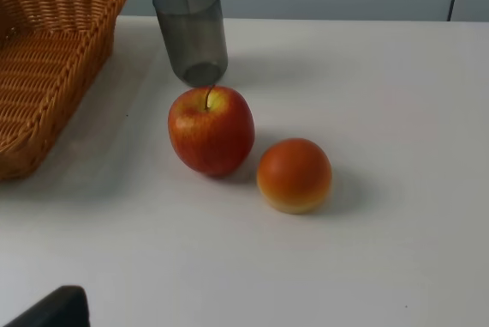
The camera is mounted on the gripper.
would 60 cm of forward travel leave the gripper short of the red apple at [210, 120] nope
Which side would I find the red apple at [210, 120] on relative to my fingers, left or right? left
